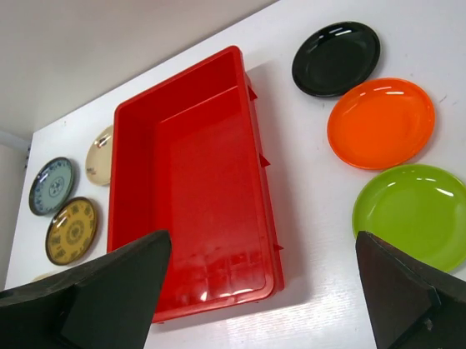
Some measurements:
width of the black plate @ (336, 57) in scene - 15 centimeters
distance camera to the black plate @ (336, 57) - 56 centimeters
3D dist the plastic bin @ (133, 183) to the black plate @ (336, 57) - 43 centimeters
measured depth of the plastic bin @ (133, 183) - 61 centimeters
